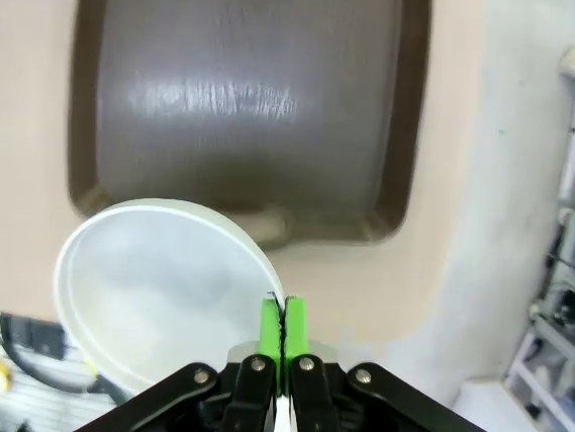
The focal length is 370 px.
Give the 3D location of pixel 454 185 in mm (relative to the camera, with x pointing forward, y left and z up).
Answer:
(333, -163, 30)

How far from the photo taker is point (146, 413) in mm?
81

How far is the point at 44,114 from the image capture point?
0.267 m

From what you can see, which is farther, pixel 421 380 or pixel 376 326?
pixel 421 380

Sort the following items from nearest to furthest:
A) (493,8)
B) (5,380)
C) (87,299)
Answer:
(87,299) → (5,380) → (493,8)

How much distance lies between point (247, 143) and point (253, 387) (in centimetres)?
22.9

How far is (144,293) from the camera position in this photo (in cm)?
16.8

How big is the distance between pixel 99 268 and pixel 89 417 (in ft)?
1.960

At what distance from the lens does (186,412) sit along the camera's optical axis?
0.089 metres

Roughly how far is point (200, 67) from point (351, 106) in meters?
0.128

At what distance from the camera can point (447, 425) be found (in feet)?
0.261

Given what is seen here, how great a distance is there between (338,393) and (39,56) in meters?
0.339

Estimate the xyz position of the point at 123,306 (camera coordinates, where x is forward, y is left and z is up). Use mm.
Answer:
(167, 82, -45)

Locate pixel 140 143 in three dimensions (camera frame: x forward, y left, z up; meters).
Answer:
(0.284, 0.121, 0.061)

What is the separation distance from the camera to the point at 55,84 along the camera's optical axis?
0.260 m

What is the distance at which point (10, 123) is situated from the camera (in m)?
0.263

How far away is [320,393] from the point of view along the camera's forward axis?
0.305 ft

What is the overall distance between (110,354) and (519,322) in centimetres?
210.2

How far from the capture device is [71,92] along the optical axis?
243 mm

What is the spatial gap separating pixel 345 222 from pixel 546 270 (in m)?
1.868

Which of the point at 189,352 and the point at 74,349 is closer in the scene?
the point at 189,352

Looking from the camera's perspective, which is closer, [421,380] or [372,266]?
[372,266]

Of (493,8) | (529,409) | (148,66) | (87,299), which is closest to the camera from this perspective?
(87,299)
